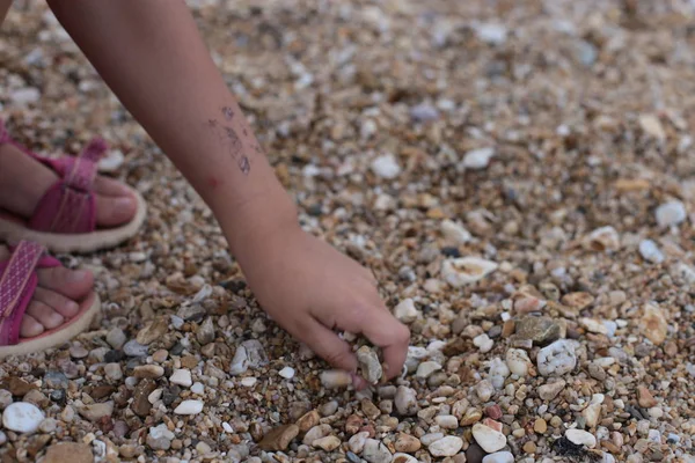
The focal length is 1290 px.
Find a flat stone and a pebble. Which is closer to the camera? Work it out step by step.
Flat stone: at (538, 330), depth ~ 66.6 cm
Pebble: at (466, 270), depth ~ 74.1 cm
Comparison: 66.6 < 74.1
Closer to the camera: flat stone
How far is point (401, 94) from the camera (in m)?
0.90
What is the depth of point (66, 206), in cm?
73.5
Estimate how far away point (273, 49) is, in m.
0.96
